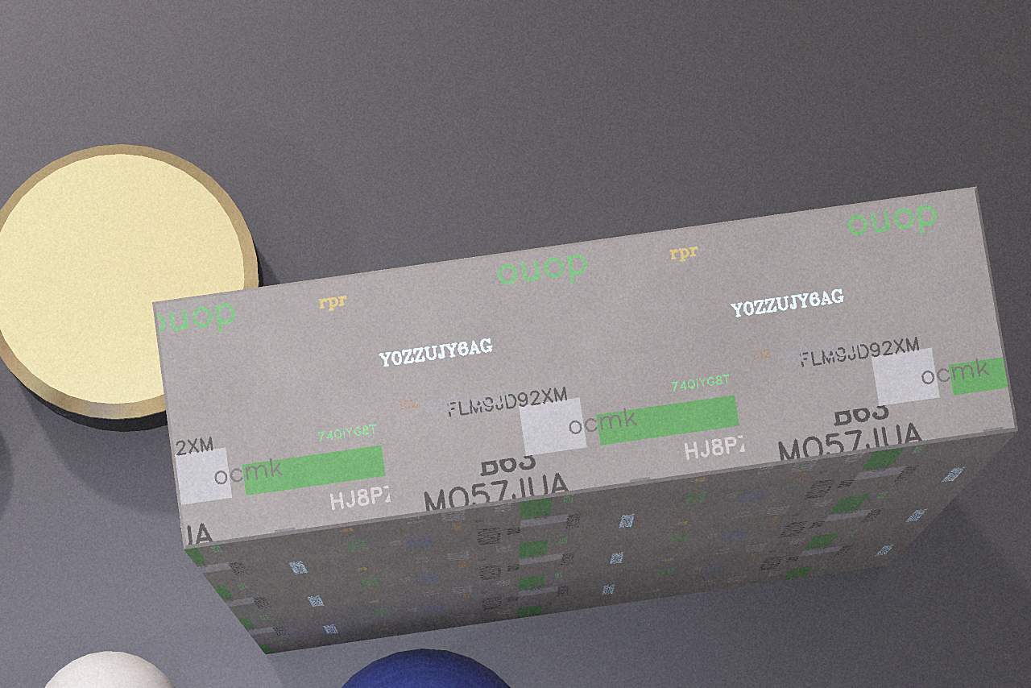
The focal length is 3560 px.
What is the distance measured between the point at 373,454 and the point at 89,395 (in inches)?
10.61

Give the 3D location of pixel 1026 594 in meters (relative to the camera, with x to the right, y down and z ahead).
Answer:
(0.157, 0.077, 1.098)

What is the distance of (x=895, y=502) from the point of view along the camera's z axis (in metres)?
0.931

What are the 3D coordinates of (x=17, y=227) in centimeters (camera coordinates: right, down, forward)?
(-15.1, -3.5, 108.1)

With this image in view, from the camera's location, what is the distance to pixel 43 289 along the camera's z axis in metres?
1.078

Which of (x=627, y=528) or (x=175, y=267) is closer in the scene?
(x=627, y=528)

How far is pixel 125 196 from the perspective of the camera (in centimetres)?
108.3

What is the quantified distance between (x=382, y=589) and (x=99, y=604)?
0.543 ft

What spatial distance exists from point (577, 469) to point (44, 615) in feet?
1.060

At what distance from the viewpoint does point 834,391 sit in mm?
823

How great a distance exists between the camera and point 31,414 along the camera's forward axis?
3.631 ft

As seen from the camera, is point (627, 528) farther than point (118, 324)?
No

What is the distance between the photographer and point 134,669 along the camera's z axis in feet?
3.467

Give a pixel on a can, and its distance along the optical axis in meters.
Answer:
[109, 275], 1.079 meters

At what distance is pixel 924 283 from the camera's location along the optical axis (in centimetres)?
82.8

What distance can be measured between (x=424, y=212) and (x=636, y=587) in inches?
5.71

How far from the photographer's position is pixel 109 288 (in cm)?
107.8

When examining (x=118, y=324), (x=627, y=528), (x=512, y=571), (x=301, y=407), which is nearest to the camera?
(x=301, y=407)
